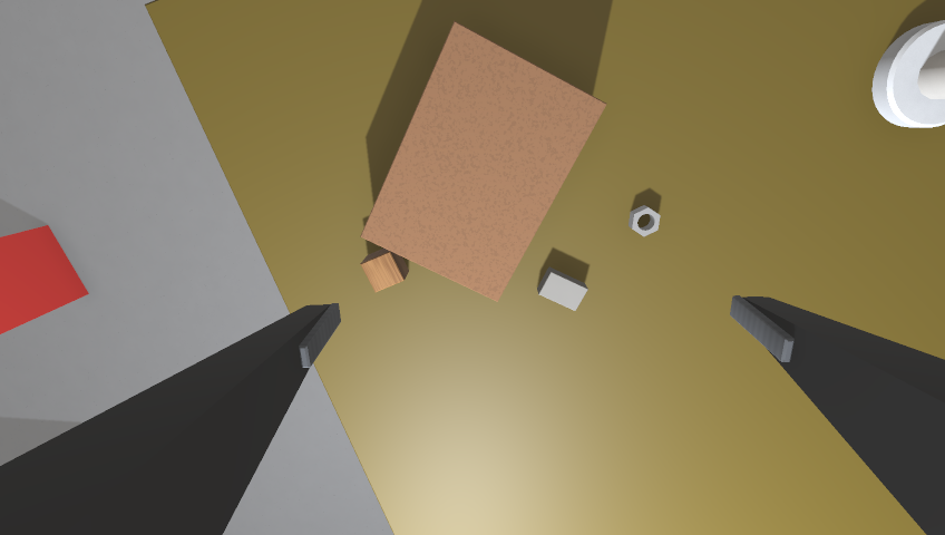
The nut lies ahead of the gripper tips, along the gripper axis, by 356 millimeters.
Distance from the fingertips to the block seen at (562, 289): 373 millimeters.
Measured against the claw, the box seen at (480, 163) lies left.
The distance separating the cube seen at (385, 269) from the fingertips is 363 millimeters.
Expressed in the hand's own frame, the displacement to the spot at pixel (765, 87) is 243 millimeters to the right, 64 millimeters up and 369 millimeters forward.
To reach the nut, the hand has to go right.
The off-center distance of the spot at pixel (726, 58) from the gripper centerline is 203 millimeters to the right.
